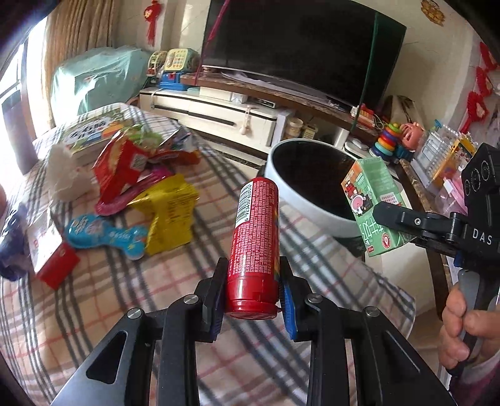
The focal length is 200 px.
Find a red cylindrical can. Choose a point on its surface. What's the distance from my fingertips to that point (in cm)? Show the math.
Where the fingertips would meet: at (253, 267), depth ≈ 13.1 cm
Red cylindrical can: at (254, 261), depth ≈ 9.5 cm
Forward = object depth - fingertip depth = 9.5 - 13.1 = -3.6 cm
Right of the fingertips ≈ 0.1 cm
Down from the fingertips ≈ -1.2 cm
Distance = sqrt(forward^2 + right^2 + down^2) = sqrt((-3.6)^2 + 0.1^2 + (-1.2)^2) = 3.8 cm
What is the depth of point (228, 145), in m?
1.20
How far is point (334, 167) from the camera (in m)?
0.35
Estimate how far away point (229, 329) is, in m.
0.14
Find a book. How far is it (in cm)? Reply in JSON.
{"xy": [101, 124], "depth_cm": 26.8}
